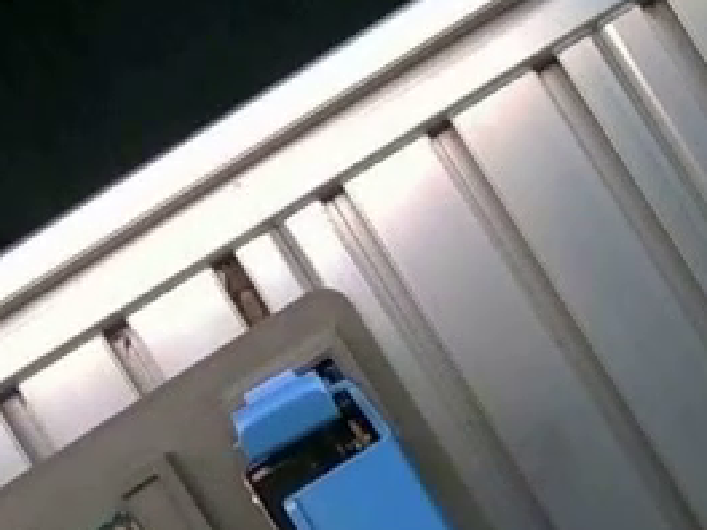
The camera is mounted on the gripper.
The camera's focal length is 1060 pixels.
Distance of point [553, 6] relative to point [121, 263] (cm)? 16.0 cm
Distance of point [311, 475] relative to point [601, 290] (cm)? 18.5 cm
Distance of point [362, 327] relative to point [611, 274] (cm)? 8.1 cm
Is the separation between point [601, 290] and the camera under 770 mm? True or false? true
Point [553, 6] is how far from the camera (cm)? 34.2 cm
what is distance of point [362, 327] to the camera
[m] 0.327 m
